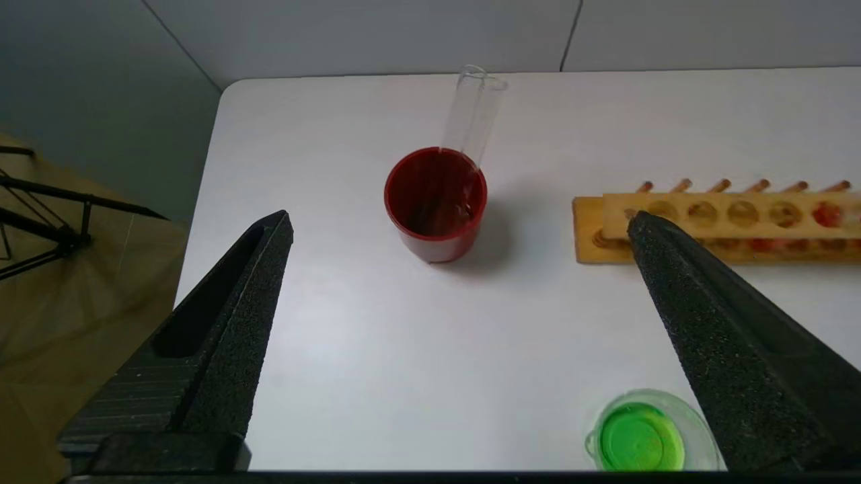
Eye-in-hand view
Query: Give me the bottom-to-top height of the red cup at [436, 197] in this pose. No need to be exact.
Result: It's 10 cm tall.
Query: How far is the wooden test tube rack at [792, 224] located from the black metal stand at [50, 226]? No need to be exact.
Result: Estimated: 170 cm.
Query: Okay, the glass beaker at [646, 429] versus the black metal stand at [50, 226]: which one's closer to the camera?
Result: The glass beaker is closer.
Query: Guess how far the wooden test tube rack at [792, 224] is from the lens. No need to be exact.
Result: 32 cm, roughly.
